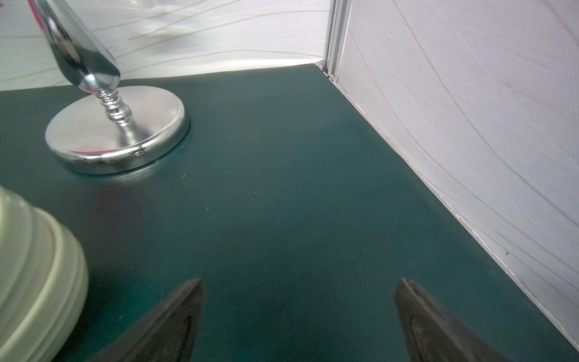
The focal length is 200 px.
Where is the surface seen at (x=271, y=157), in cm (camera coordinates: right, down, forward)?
(-2.8, -2.6, 27.8)

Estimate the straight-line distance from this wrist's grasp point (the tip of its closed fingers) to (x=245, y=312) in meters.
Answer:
0.09

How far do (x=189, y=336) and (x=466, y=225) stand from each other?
0.31 meters

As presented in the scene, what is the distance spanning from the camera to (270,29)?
414 mm

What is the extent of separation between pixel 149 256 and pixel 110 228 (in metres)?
0.05

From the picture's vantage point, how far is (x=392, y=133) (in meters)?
0.35

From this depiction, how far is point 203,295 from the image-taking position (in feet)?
0.55

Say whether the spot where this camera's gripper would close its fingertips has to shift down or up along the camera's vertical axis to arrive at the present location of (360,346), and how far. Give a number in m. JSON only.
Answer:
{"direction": "down", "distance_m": 0.070}

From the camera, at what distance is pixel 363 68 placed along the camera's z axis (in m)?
0.40

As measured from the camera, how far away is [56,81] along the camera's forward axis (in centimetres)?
34.6

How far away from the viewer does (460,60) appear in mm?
240

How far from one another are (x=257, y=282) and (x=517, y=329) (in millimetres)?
227

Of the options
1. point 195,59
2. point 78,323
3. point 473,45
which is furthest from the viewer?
point 195,59

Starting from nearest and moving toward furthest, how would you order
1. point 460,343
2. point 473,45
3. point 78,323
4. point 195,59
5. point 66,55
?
1. point 460,343
2. point 78,323
3. point 66,55
4. point 473,45
5. point 195,59

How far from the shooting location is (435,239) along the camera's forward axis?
8.85 inches

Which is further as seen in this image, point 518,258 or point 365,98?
point 365,98

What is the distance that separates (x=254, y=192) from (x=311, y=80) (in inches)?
12.18

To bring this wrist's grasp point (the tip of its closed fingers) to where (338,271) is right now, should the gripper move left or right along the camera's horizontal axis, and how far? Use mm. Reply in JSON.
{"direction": "right", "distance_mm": 42}

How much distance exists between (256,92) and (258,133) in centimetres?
11.8

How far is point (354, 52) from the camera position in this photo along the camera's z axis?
1.392 feet

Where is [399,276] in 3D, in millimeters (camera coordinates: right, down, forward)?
(101, 88, 193)

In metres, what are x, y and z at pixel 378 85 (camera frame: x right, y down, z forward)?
(0.155, -0.156, 0.369)

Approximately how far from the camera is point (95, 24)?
32.6 cm

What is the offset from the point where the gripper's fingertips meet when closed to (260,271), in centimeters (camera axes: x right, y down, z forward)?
(-3.0, 2.8, 8.9)

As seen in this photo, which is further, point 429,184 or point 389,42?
point 389,42

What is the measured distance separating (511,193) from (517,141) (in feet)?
0.17

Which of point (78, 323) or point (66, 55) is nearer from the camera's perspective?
point (78, 323)
